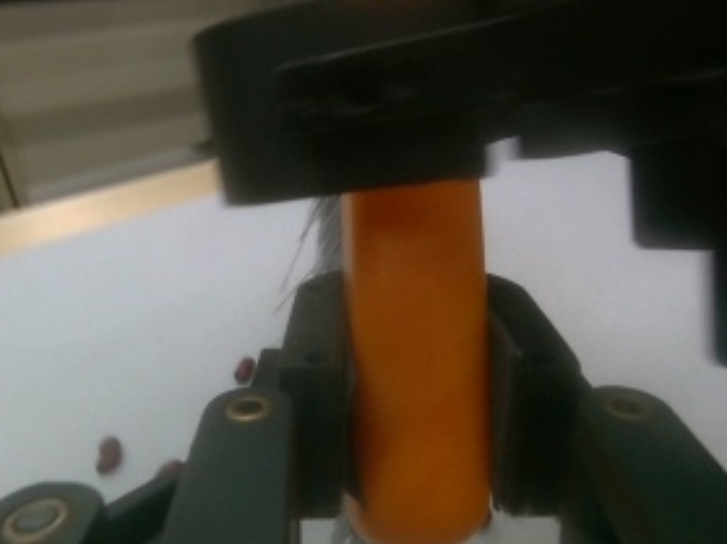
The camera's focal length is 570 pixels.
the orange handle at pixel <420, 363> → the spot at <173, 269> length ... 0.279 metres.
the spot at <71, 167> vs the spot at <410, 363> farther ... The spot at <71, 167>.
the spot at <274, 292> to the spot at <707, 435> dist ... 0.220 metres.
